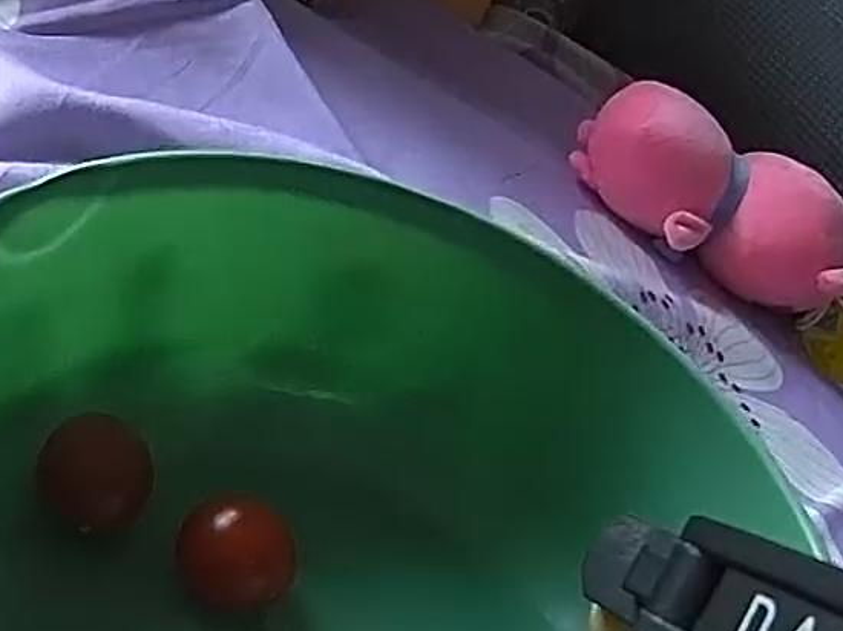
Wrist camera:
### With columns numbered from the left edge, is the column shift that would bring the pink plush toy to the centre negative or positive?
Negative

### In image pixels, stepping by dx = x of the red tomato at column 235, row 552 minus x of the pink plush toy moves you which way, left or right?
Left

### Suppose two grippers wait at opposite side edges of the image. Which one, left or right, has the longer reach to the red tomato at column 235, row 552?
Right

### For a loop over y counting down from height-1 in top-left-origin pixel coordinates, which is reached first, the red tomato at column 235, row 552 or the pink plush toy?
The red tomato

